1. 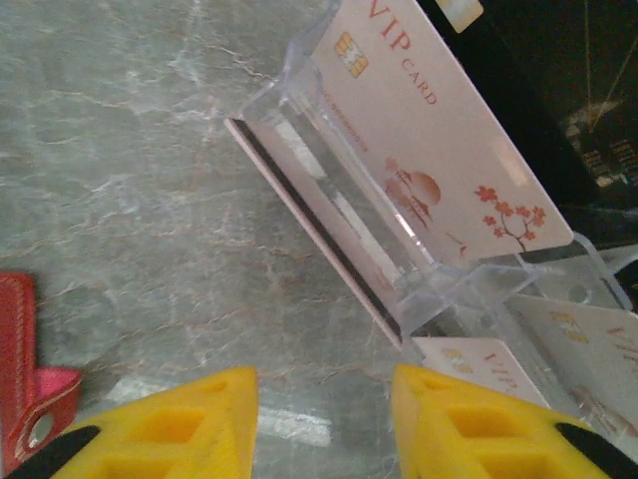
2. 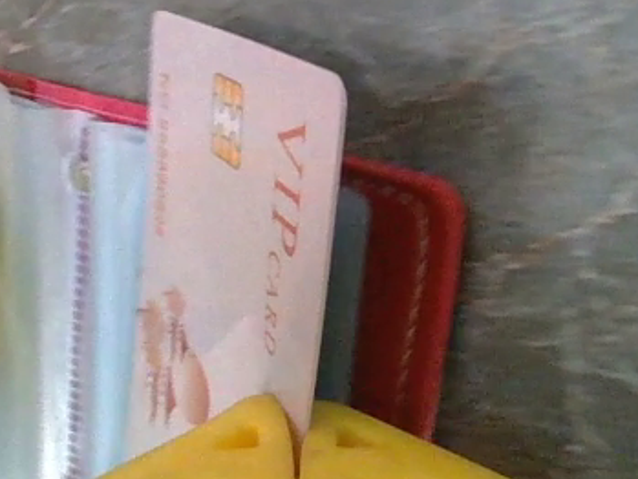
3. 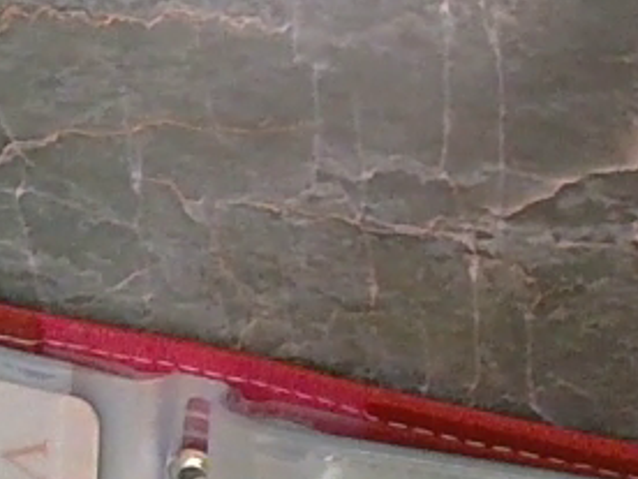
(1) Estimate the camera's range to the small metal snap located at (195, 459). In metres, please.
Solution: 0.116 meters
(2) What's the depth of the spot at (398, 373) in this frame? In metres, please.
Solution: 0.108 meters
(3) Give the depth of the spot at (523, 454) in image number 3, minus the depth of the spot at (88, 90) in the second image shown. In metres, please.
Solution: -0.032 meters
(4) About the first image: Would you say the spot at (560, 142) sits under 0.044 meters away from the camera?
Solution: No
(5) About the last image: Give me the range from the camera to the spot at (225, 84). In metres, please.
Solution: 0.107 meters
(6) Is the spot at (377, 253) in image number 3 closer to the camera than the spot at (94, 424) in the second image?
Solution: Yes
